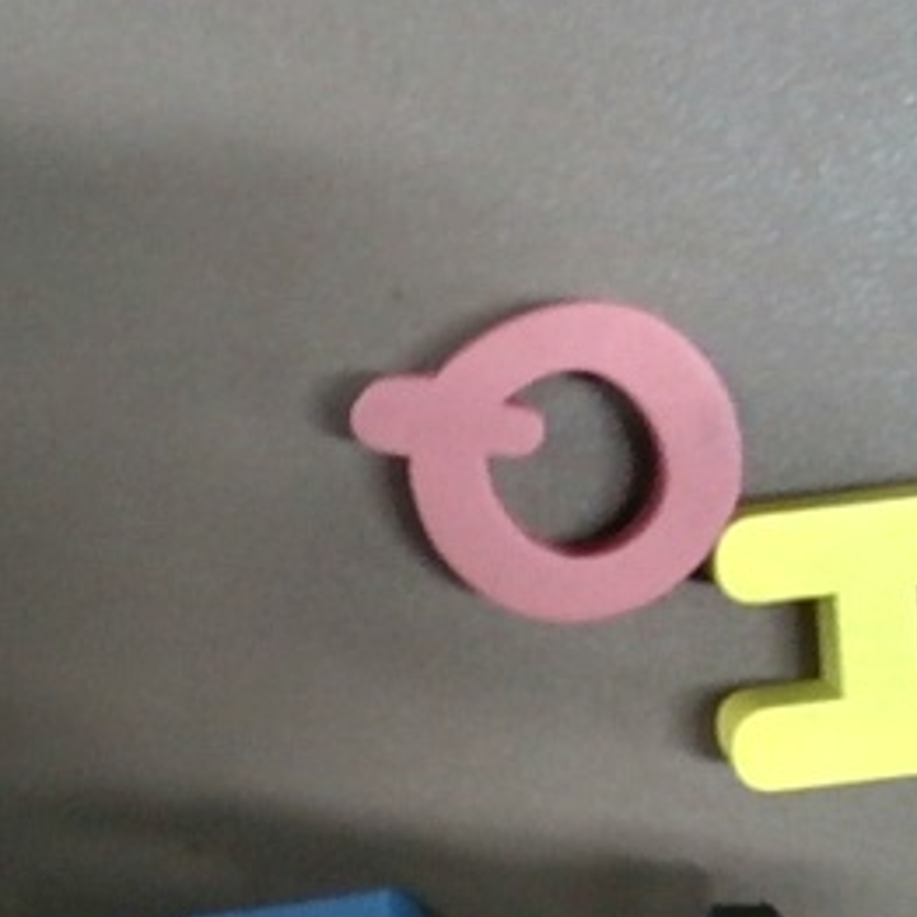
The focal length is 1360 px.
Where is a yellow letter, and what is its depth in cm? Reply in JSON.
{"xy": [855, 551], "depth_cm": 13.7}
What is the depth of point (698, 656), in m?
0.146
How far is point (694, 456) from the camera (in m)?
0.137
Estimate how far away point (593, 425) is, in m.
0.142
